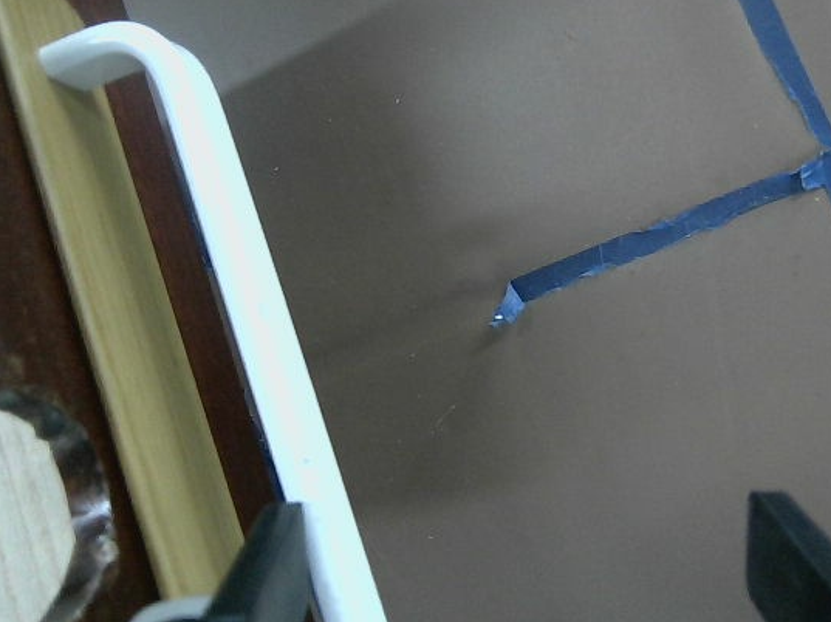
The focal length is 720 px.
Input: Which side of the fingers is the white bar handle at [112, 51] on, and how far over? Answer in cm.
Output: Probably 9.2 centimetres left.
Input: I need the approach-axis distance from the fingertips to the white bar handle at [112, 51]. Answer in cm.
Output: 0.9 centimetres forward.
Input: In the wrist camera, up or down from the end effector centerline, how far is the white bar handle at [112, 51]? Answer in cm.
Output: Move 10.4 centimetres up.
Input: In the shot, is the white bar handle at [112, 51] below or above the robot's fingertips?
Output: The white bar handle at [112, 51] appears above the robot's fingertips in the shot.
